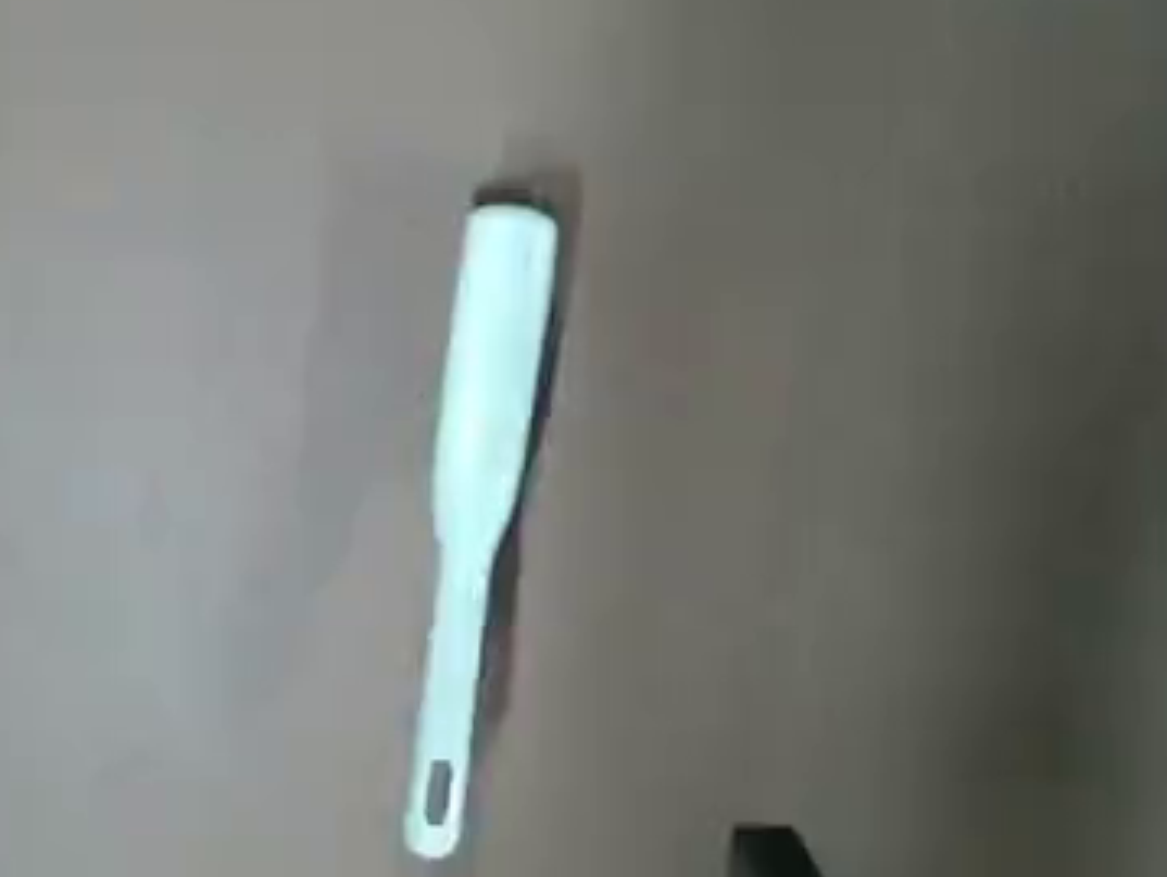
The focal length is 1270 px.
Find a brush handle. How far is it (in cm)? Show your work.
Pixel: (444, 728)
Endpoints: (429, 859), (466, 554)
Apparent size = sqrt((466 - 429)^2 + (859 - 554)^2) = 307 px
True size ≈ 12.8 cm
Distance = focal length * true size / apparent size = 1270 * 12.8 / 307 = 53.0 cm
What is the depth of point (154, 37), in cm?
55.9
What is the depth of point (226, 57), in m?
0.561
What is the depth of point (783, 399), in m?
0.588
